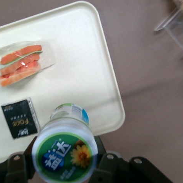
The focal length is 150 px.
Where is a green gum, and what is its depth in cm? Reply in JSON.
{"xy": [63, 154], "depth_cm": 12.3}
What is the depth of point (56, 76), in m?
0.310
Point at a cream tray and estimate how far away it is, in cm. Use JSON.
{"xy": [80, 51], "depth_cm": 30.2}
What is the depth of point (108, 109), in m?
0.320
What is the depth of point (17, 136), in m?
0.301
